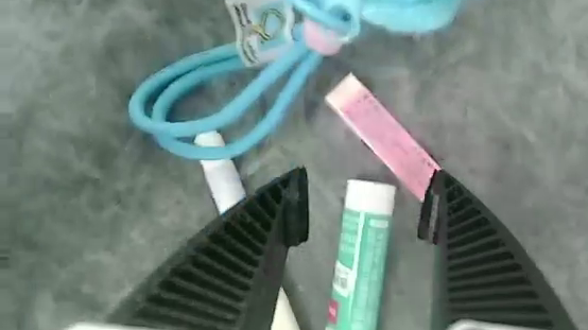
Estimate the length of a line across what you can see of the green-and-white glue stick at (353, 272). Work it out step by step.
Physical size ~ 2.0 cm
Edges: (334, 270), (383, 277)
Size in the image = sqrt((383 - 334)**2 + (277 - 270)**2) = 49 px
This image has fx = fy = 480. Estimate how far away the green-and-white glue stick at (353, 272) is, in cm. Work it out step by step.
Distance from the camera = focal length * physical size / size in the image = 480 * 2.0 / 49 = 19.6 cm
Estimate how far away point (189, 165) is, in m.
0.201
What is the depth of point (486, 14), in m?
0.218
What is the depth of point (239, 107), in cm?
19.2
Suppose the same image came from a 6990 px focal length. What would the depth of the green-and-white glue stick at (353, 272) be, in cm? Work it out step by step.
Distance from the camera = focal length * physical size / size in the image = 6990 * 2.0 / 49 = 285.3 cm
